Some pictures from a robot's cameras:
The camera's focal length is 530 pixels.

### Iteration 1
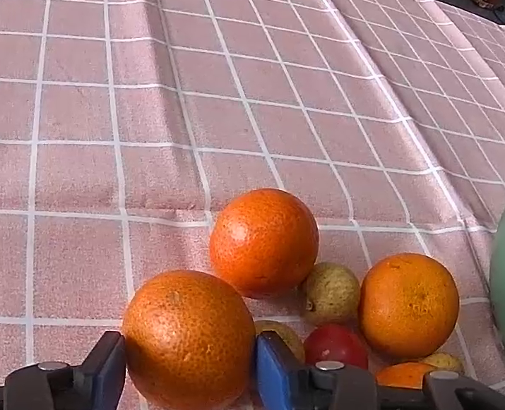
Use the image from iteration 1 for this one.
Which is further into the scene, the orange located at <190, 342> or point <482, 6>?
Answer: Point <482, 6> is the farther one.
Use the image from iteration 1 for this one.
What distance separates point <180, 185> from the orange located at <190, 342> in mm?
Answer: Looks like 108 millimeters.

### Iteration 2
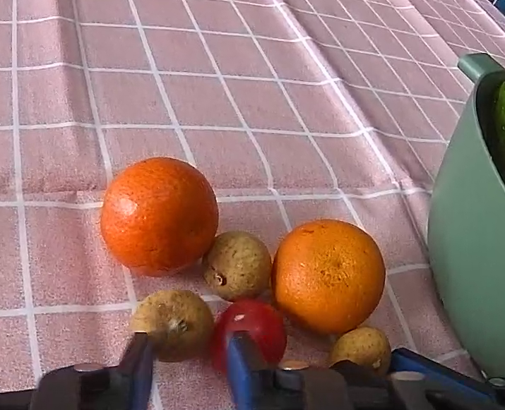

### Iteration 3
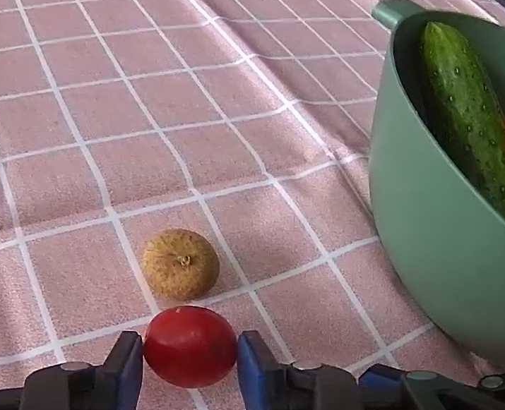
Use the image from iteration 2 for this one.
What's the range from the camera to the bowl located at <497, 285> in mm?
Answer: Roughly 184 millimeters.
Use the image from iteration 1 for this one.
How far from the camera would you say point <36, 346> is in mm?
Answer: It's 167 millimeters away.
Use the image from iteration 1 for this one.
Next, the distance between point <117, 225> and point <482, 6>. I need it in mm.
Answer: Close to 2385 millimeters.
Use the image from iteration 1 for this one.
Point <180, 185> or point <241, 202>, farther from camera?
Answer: Point <180, 185> is farther.
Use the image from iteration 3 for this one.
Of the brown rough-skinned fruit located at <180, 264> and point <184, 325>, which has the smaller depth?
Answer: It's point <184, 325>.
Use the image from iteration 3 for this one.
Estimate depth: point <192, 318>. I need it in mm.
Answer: It's about 150 millimeters away.
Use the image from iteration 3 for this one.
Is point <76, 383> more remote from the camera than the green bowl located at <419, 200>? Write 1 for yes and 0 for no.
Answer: 0
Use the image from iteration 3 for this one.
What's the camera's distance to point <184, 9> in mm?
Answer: Looks like 338 millimeters.
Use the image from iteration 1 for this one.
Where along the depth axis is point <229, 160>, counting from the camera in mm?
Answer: It's about 258 millimeters away.
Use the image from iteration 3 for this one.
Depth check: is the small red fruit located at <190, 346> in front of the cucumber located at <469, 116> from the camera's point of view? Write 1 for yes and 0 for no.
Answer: 1
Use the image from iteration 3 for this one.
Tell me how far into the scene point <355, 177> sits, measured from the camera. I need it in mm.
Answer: That's 258 millimeters.
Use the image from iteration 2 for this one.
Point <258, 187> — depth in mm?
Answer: About 250 millimeters.
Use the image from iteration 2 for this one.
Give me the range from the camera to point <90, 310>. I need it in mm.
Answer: 179 millimeters, roughly.
